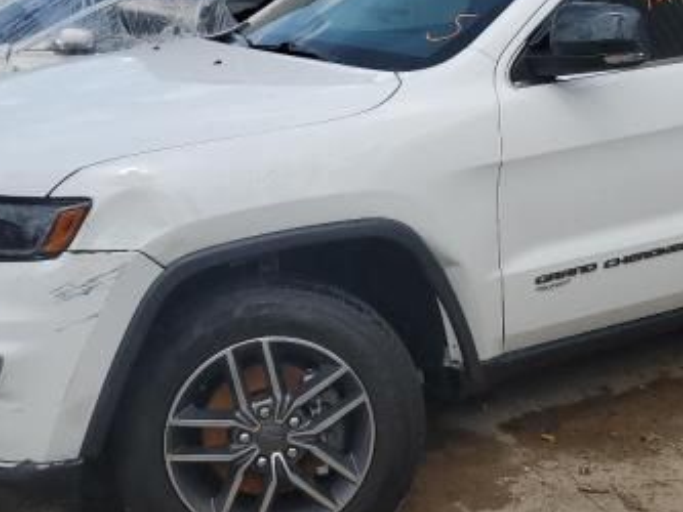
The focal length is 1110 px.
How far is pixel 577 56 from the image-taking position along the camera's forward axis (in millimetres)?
3152

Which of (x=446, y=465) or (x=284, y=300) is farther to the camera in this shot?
(x=446, y=465)

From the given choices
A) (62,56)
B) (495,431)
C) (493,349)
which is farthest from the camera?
(62,56)

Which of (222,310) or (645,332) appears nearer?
(222,310)

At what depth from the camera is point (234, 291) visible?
292cm

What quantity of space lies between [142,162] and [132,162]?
24 mm

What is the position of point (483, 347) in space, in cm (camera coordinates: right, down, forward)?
(42, 27, 326)

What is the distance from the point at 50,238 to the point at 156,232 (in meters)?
0.24

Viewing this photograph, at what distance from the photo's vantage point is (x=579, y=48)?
3141 mm

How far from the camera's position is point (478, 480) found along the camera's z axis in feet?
11.6

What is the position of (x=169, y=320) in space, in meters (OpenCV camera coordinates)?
(-0.44, 0.16, 2.90)

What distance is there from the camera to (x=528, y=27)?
3.25 metres

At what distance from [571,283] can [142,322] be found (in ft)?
4.36

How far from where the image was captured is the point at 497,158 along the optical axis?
315cm

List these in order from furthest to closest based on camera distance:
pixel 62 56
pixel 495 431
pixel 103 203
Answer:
1. pixel 62 56
2. pixel 495 431
3. pixel 103 203

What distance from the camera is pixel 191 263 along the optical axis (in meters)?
2.78

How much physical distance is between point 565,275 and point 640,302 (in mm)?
387

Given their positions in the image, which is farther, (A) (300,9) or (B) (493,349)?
(A) (300,9)

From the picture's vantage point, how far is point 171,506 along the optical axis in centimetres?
291

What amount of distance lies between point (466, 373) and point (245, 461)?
726 millimetres

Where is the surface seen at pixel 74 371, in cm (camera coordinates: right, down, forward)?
(-63, 28, 273)

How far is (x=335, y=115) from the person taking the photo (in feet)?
9.80

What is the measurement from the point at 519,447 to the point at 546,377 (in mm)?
629
